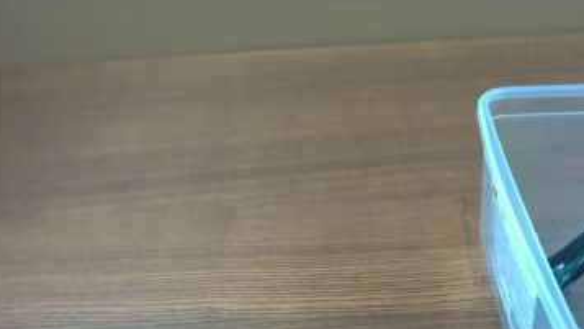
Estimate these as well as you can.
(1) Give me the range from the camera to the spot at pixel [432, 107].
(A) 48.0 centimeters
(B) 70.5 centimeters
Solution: (A)
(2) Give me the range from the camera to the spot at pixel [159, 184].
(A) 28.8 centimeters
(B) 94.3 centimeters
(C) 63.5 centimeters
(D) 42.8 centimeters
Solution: (D)
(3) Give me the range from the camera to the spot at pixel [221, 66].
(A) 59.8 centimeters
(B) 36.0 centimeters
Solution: (A)
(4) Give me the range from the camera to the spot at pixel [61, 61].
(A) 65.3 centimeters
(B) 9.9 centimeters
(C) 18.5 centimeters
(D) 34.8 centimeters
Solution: (A)
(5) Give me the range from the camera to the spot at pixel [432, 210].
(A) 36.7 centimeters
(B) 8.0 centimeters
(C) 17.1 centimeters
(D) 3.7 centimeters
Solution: (A)
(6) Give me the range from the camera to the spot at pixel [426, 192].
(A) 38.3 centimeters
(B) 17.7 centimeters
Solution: (A)
